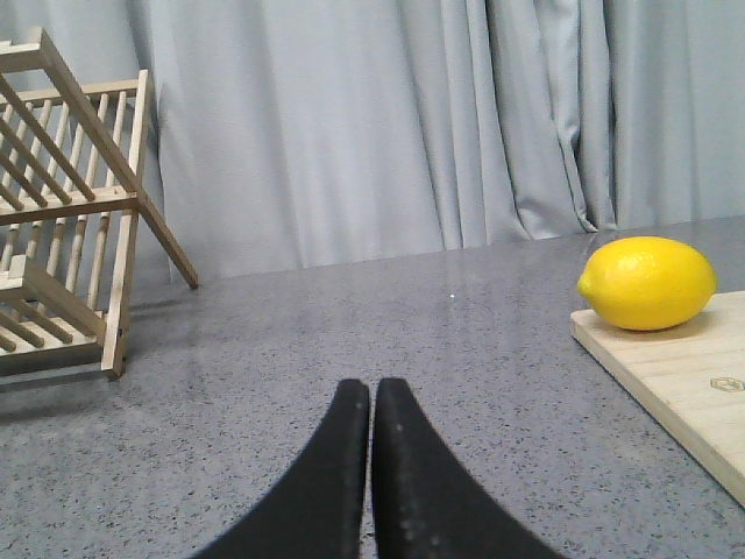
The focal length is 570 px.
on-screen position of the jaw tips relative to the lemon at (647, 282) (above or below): below
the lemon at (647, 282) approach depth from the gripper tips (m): 0.242
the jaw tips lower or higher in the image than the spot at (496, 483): higher
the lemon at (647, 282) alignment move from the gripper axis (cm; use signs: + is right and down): [18.0, 7.4]
